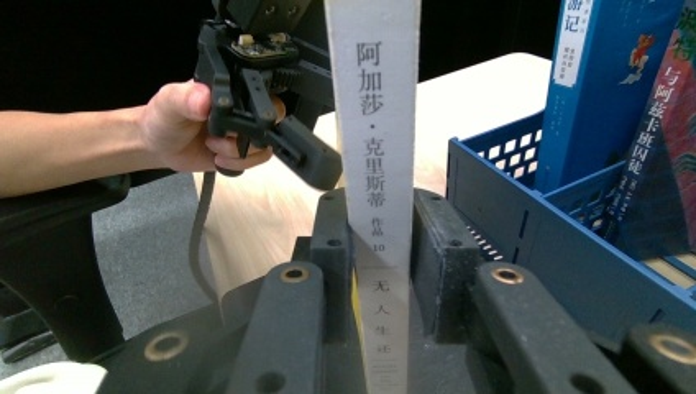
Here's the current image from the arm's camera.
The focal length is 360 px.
Operator: What is the direct line distance between the blue book near (603, 74) and the spot at (371, 268) in millimeters?
Robot: Approx. 257 mm.
Operator: Out of the spot at (494, 77) and the blue book near (603, 74), which one is the farther away?
Robot: The spot at (494, 77).
Operator: For this photo, is the spot at (279, 186) or the spot at (618, 112) closer to the camera?
Robot: The spot at (618, 112).
Operator: Distance from camera to the spot at (89, 63) minus distance to the spot at (233, 119): what is it in millimeters?
Robot: Approx. 896 mm.
Operator: Between the spot at (371, 268) and the spot at (357, 81), which is further from where the shot was taken?
Robot: The spot at (371, 268).
